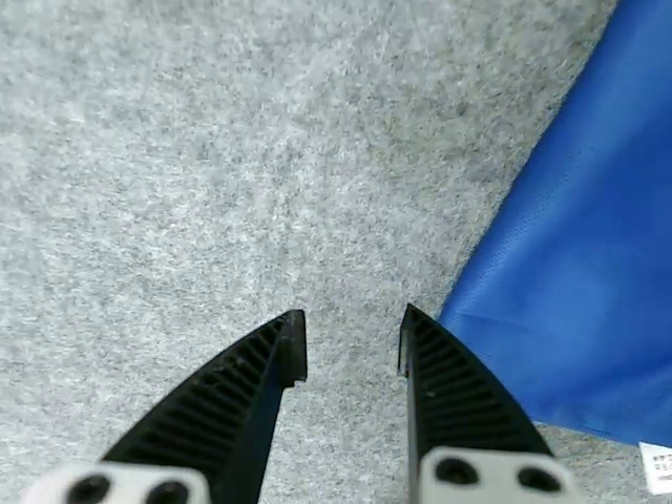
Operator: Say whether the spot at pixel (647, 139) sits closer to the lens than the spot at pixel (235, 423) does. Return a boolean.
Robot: false
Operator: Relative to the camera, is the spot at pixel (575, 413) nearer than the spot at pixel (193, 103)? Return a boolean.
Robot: false
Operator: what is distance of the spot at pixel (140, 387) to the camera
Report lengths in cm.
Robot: 21.2 cm
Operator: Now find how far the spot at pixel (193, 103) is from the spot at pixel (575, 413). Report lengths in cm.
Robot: 21.2 cm
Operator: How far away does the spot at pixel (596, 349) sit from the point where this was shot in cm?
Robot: 20.1 cm
